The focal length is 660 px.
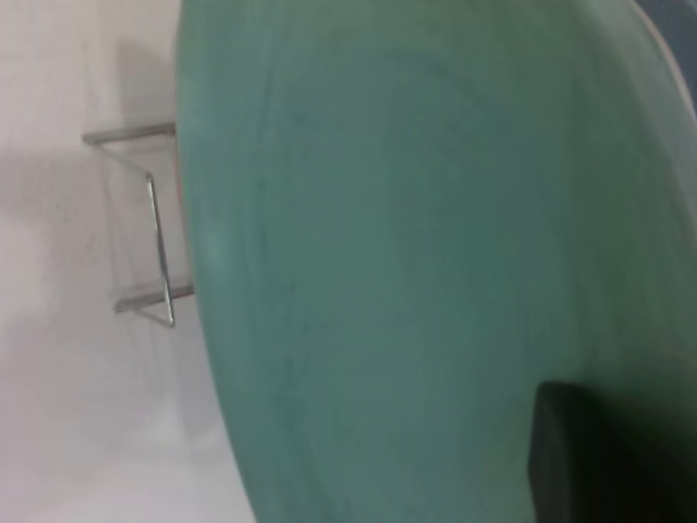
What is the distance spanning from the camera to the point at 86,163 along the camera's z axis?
340mm

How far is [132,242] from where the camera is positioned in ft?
1.166

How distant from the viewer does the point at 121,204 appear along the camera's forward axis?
35.0cm

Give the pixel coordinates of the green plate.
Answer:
(435, 260)

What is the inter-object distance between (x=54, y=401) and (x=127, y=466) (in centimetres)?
5.6

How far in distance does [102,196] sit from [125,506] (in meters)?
0.172

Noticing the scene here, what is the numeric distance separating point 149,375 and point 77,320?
0.050m

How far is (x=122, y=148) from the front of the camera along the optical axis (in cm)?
34.7

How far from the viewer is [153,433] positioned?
374 mm

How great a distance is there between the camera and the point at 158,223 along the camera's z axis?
1.184 feet

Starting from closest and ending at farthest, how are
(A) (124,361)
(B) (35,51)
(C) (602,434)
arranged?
(C) (602,434) → (B) (35,51) → (A) (124,361)

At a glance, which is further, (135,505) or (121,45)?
(135,505)

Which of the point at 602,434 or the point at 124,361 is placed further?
the point at 124,361

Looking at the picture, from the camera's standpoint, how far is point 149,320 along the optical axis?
14.38 inches

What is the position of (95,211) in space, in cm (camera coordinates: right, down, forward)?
(-12.8, -2.9, 34.5)

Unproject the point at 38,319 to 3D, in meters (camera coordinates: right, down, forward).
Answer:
(-0.154, 0.027, 0.338)

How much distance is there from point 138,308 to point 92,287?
27mm

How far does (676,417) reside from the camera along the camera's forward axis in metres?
0.111
